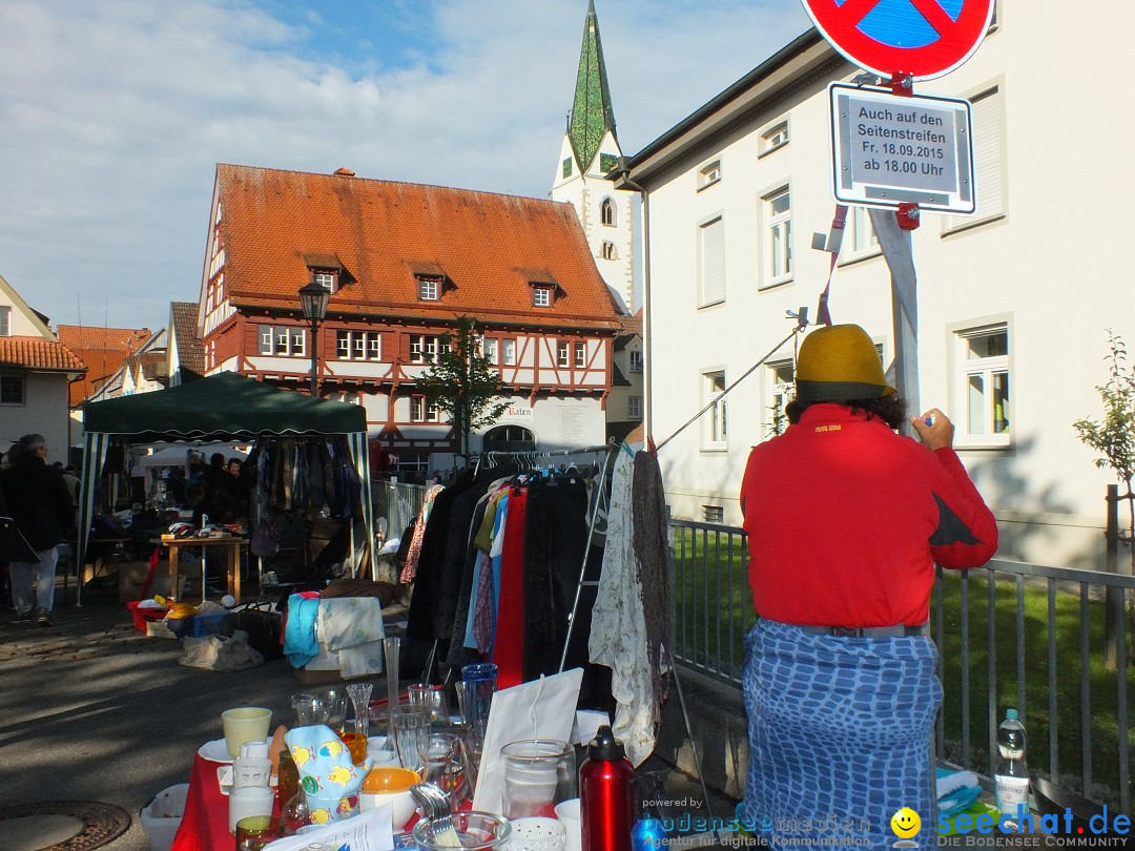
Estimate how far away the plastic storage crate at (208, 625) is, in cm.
864.1
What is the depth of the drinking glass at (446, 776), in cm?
281.8
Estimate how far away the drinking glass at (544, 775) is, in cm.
263.5
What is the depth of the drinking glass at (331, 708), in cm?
320.9
